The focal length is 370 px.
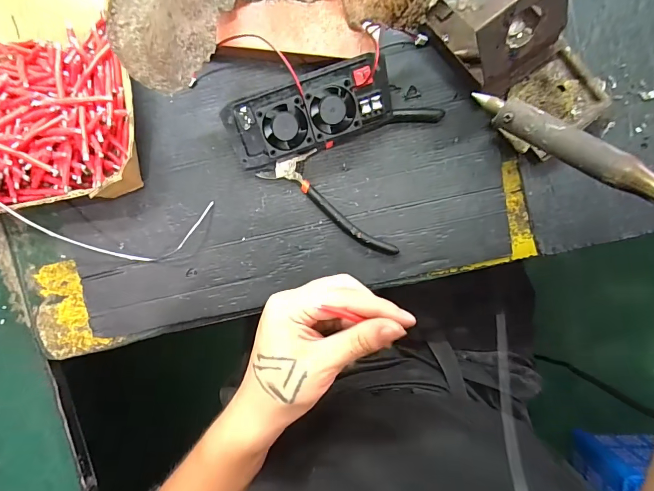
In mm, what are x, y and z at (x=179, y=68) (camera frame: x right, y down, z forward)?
(-113, -134, 275)

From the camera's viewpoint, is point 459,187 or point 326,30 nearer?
point 326,30

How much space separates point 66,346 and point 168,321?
0.111m

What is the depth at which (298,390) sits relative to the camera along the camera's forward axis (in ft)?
0.803

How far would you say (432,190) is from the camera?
350mm

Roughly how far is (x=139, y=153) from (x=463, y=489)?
374mm

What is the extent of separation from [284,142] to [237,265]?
0.123 m

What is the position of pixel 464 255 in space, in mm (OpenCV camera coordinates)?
(125, 9, 357)

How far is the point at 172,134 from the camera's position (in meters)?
0.336

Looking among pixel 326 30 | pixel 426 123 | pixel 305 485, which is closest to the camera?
pixel 305 485

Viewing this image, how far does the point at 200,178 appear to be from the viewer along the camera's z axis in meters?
0.341

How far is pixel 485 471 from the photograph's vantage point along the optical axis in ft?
0.902

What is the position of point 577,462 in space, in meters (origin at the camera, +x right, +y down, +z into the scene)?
(0.729, 0.636, 1.164)

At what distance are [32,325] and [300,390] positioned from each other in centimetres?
30.2

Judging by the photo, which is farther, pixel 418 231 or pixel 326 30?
pixel 418 231

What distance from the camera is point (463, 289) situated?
0.486m

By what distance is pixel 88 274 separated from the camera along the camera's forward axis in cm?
35.0

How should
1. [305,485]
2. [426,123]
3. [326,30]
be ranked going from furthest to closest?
1. [426,123]
2. [326,30]
3. [305,485]

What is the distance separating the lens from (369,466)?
0.288m

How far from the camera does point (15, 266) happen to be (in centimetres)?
34.8

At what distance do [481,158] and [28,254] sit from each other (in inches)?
17.44

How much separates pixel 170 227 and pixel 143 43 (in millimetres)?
168
